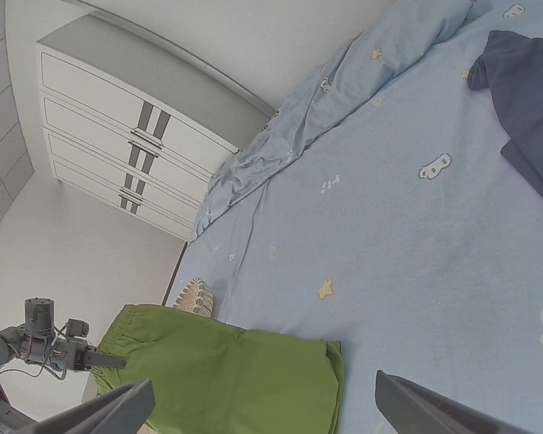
The distance from the camera to the surface at (198, 430) is 28.0 centimetres.
From the camera's viewpoint, the farther of the surface at (320, 269) and the surface at (110, 217) is the surface at (110, 217).
The surface at (203, 186) is at a depth of 187.3 centimetres.
